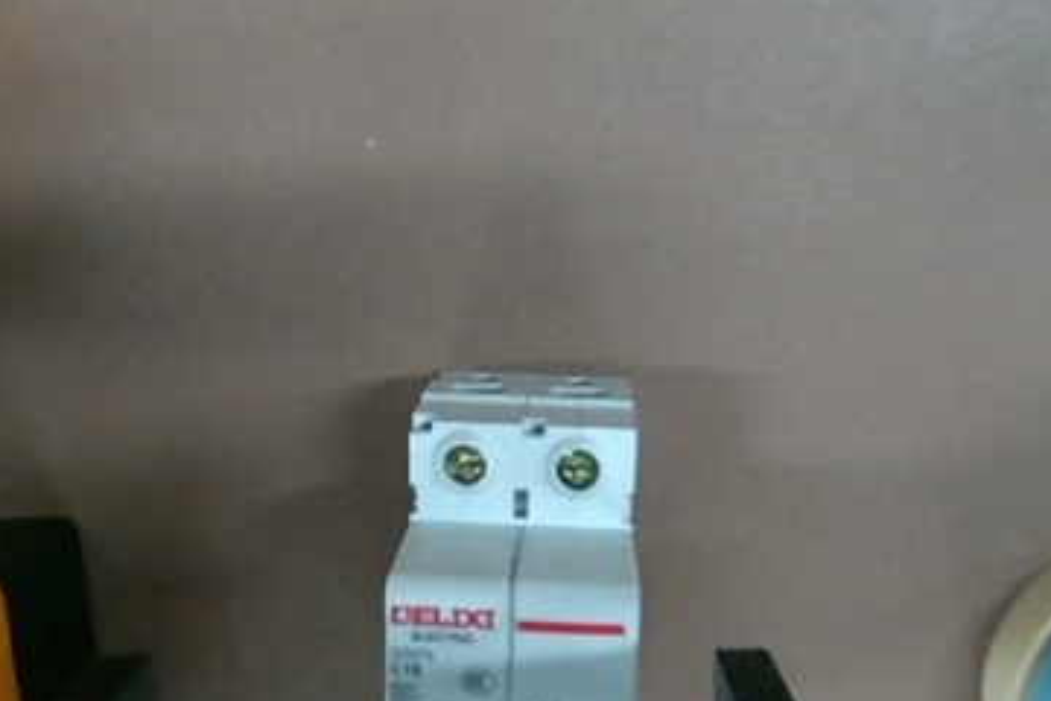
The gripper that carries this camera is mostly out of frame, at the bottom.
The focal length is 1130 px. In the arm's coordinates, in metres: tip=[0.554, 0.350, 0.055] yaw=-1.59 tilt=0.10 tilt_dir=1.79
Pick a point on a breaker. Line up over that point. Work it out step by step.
Breaker: at (512, 591)
Where the gripper would land: (434, 687)
Offset right in the image ≈ 0.012 m
Offset up in the image ≈ 0.016 m
Image right, in the arm's axes = (cos(yaw), sin(yaw)) = (cos(-1.59), sin(-1.59)) = (-0.019, -1.000)
Image up, in the arm's axes = (-sin(yaw), cos(yaw)) = (1.000, -0.019)
Move = offset right × image right + offset up × image up = 0.012 × (-0.019, -1.000) + 0.016 × (1.000, -0.019) = (0.016, -0.012) m
Target = tip + move = (0.554, 0.350) + (0.016, -0.012) = (0.570, 0.338) m
Distance to move = √(0.016² + (-0.012)²) = 0.02000 m
Lined up before moving (within 0.02 m)? 0.02000 ≥ 0.02, so no
